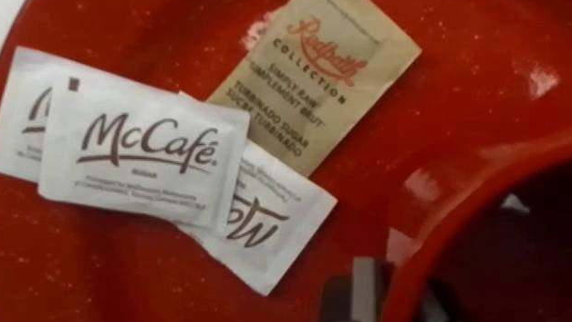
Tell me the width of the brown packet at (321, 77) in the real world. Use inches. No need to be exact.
~2 inches
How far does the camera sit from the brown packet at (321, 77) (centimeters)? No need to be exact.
~22 centimeters
